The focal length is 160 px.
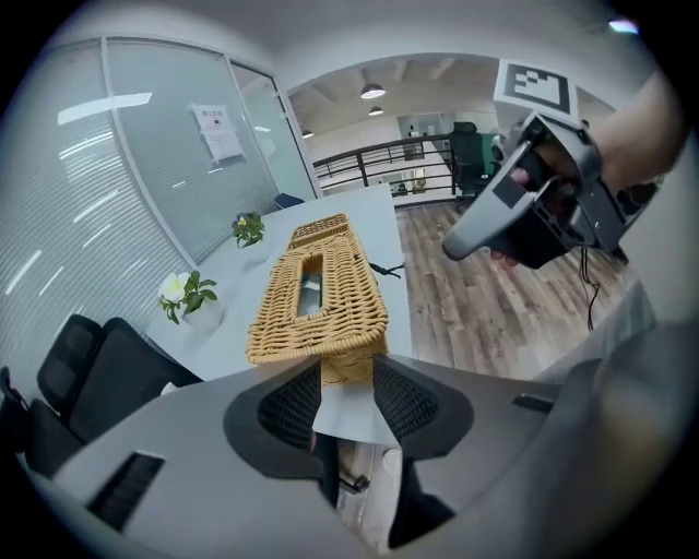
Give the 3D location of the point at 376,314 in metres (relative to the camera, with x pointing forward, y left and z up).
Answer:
(0.135, -0.024, -0.033)

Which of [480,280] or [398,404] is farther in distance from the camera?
[480,280]

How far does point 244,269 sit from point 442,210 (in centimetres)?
242.4

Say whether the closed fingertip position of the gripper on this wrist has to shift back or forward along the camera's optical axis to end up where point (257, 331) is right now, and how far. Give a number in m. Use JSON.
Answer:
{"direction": "forward", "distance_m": 0.036}

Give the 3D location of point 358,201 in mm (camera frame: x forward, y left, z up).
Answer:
(672, -45, 323)

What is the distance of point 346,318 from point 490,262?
1.62m

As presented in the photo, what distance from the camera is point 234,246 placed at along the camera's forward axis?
2.441ft

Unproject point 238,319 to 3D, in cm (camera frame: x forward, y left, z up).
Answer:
(31.1, 23.6, -9.3)

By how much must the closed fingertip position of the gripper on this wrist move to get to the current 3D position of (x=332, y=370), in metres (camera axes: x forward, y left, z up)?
(0.036, 0.023, -0.038)

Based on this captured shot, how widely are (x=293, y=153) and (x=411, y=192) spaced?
1902mm

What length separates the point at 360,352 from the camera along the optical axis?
13.8 centimetres

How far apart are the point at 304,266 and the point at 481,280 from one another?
1.40 meters

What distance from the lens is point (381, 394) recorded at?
0.275 feet

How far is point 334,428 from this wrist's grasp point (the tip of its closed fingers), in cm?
11.4

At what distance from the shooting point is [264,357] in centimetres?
12.5

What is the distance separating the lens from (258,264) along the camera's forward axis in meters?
0.48

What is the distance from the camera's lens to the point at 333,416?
147 mm

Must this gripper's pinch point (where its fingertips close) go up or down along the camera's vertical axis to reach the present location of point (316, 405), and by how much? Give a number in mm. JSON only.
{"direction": "down", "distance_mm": 24}

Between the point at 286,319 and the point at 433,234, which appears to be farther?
the point at 433,234

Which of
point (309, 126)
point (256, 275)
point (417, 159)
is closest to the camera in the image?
point (256, 275)

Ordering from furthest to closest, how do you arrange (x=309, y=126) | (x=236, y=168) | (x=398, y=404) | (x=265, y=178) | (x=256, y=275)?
(x=309, y=126), (x=265, y=178), (x=236, y=168), (x=256, y=275), (x=398, y=404)

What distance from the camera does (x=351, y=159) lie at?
2451 millimetres

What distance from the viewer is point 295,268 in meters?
0.21

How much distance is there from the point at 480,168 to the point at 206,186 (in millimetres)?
2666

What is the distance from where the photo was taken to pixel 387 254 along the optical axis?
1.108ft

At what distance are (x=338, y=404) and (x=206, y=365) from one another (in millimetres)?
266
